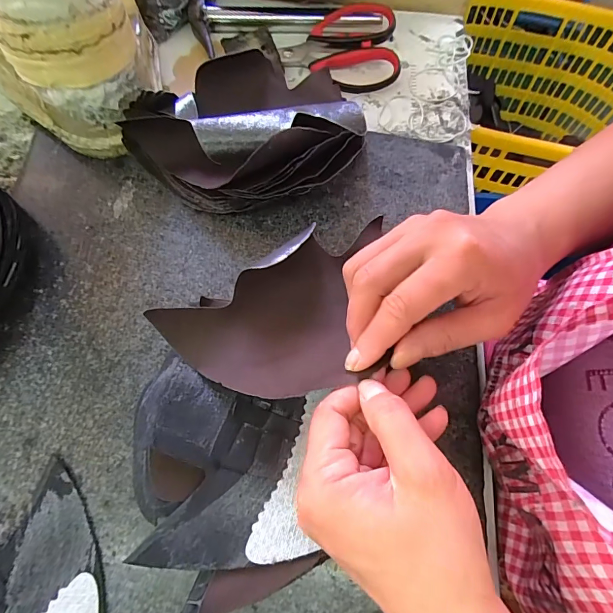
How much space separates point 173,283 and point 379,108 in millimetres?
280

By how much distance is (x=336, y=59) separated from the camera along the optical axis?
1.307ft

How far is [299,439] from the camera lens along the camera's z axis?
0.838ft

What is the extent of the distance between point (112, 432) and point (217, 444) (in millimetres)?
79

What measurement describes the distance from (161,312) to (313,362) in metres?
0.107

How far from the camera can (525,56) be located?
0.845 m

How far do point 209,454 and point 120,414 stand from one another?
76mm

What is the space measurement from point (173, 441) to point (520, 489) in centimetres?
20.5

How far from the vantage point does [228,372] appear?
9.94 inches

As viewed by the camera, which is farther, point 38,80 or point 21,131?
point 21,131

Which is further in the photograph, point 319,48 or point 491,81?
point 491,81

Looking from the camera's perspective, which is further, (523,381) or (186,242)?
(186,242)

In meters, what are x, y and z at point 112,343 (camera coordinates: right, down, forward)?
(-0.146, 0.028, 0.286)

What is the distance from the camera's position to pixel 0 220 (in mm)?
279

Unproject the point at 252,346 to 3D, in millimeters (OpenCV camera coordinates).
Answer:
(-37, 28, 265)

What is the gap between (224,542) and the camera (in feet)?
0.764

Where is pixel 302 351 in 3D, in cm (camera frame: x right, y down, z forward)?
(-0.3, 3.1, 26.5)

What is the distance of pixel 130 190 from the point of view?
0.337m

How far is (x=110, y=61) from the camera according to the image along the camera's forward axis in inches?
11.38

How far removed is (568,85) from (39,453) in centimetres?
114.2

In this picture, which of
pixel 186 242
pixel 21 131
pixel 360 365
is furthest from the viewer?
pixel 21 131

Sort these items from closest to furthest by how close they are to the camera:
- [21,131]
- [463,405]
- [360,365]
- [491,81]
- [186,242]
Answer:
[360,365]
[463,405]
[186,242]
[21,131]
[491,81]

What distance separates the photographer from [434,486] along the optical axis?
16.5 cm
